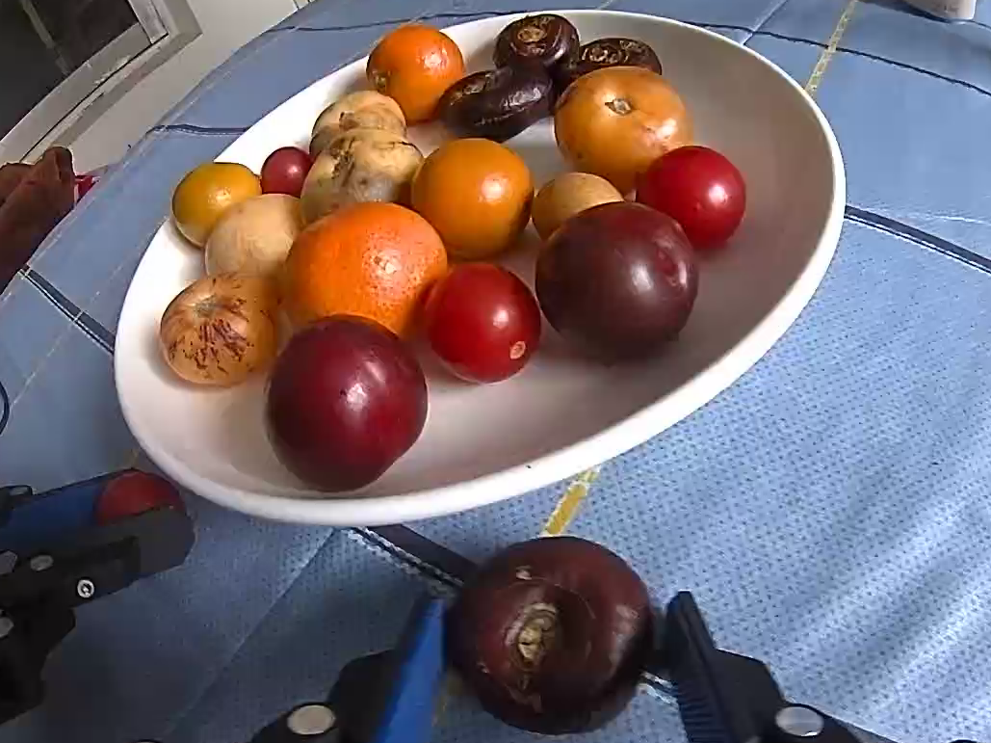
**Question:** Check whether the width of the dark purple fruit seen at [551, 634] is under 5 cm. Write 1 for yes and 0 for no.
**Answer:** 1

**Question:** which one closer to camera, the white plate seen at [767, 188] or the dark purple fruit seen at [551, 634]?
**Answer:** the dark purple fruit

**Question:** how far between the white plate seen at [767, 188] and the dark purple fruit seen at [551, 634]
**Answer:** 5.7 in

